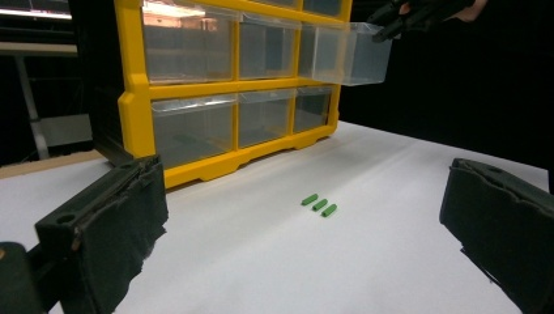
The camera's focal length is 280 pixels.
(1) I want the one farther from the camera, the point at column 43, row 179 or the point at column 26, row 93.
Solution: the point at column 26, row 93
(2) Which of the point at column 86, row 43 or the point at column 275, row 47 is the shorter distance from the camera?
Solution: the point at column 86, row 43
(3) Please give distance of the point at column 171, row 258 from the point at column 86, row 43.
Solution: 26.4 cm
(4) How much farther off is the point at column 171, row 258 than the point at column 92, row 226?
Solution: 17.2 cm
